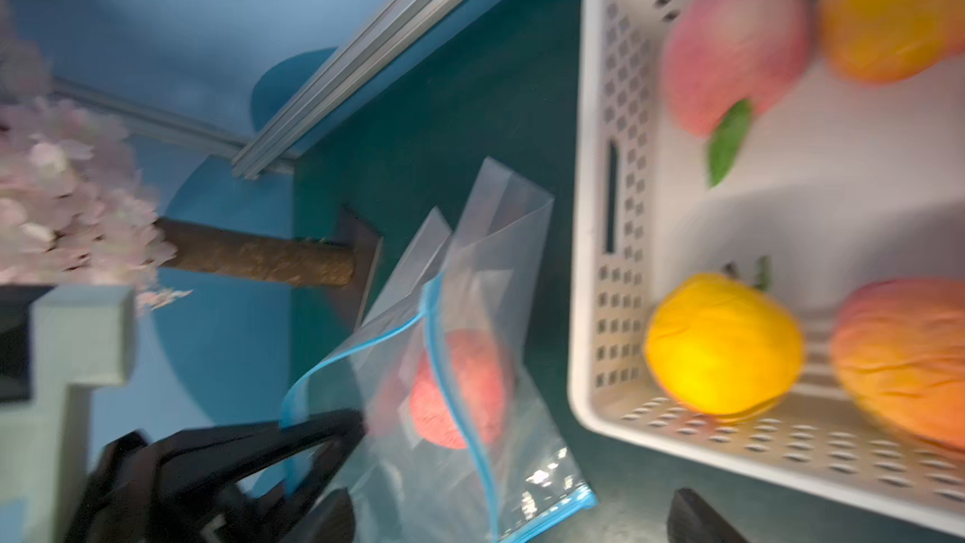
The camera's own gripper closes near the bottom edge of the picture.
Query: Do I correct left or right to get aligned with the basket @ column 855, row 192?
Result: Right
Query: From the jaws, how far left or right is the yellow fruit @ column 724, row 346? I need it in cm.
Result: Right 10.3 centimeters
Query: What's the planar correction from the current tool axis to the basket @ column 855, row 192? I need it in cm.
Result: Right 18.6 centimeters and up 4.7 centimeters
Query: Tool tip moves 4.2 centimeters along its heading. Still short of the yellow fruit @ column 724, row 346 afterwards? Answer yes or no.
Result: Yes
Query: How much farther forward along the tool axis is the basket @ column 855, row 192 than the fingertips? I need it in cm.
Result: 14.2 centimeters
